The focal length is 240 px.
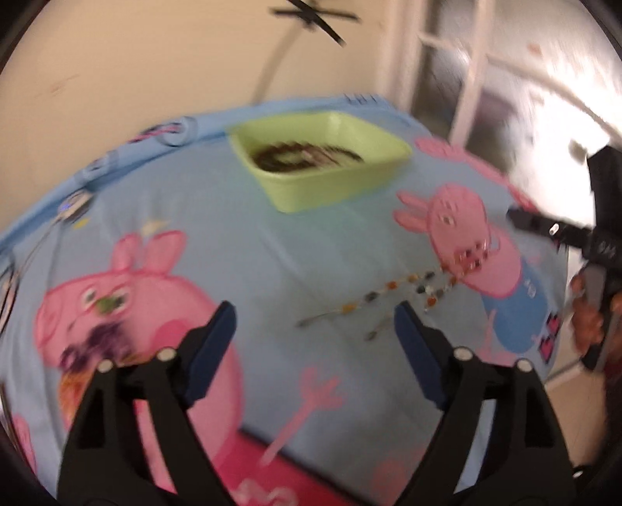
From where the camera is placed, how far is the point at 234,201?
23.7cm

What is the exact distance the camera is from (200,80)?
12.27 inches

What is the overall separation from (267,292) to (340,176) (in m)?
0.114

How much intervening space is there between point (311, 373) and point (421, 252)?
14.0 centimetres

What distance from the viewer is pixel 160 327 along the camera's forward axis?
0.453 feet

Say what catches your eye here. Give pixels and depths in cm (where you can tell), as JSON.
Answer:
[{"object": "green tray", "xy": [323, 195], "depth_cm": 21.5}, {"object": "long beaded chain", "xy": [391, 286]}, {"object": "blue cartoon-pig sheet", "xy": [218, 241], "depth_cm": 19.7}]

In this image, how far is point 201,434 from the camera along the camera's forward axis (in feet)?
0.309

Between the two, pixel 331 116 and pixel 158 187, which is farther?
pixel 331 116

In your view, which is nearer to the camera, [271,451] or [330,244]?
[271,451]

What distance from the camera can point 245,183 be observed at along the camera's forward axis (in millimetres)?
261

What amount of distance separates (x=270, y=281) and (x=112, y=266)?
16.0 cm

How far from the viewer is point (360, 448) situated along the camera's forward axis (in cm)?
9.7

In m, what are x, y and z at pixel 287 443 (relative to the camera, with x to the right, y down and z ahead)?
(-0.015, 0.107, 0.098)

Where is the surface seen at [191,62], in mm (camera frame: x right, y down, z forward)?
(-209, -316, 277)

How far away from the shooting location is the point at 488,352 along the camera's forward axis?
136 millimetres

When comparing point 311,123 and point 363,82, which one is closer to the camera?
point 311,123

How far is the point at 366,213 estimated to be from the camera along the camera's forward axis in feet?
0.762

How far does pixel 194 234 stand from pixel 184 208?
4.8 cm
